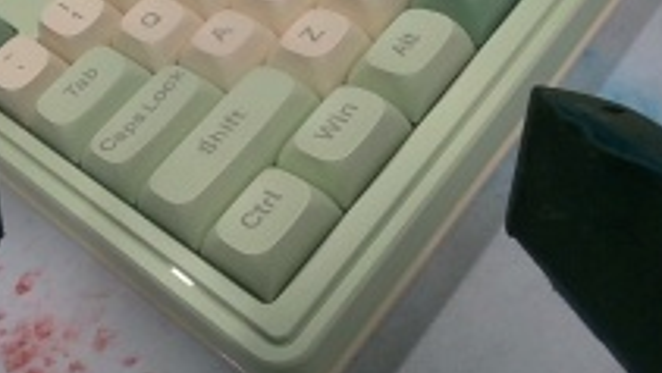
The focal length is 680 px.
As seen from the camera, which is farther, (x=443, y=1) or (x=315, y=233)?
(x=443, y=1)

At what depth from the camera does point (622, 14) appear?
0.174m

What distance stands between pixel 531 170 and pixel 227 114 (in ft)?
0.206

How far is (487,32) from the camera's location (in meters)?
0.150

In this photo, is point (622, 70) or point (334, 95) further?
point (622, 70)

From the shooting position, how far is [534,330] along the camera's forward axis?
136 millimetres

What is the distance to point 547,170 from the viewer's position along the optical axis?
10.0 centimetres

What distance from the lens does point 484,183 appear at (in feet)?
0.507

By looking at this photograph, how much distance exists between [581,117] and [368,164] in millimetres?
46

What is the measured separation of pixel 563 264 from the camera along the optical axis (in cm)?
9.9

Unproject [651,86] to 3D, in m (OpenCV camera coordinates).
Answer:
(0.069, -0.022, 0.162)

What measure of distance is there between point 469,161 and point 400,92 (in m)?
0.019

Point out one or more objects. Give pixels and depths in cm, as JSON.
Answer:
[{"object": "keyboard", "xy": [246, 32], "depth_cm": 15.0}]

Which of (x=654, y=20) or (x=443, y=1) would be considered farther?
(x=654, y=20)

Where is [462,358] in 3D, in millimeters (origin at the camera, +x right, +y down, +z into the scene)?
(24, 33, 136)

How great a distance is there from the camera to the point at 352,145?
0.131m

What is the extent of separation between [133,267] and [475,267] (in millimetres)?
70

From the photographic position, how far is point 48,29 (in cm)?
15.7
